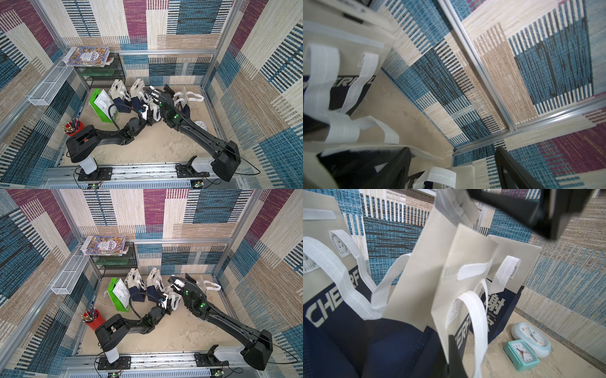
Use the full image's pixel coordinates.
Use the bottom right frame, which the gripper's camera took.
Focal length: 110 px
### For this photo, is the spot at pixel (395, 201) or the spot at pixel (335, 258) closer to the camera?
spot at pixel (335, 258)

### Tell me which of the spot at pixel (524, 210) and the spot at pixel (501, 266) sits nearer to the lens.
spot at pixel (524, 210)

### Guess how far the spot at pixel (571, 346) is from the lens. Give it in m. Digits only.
0.42

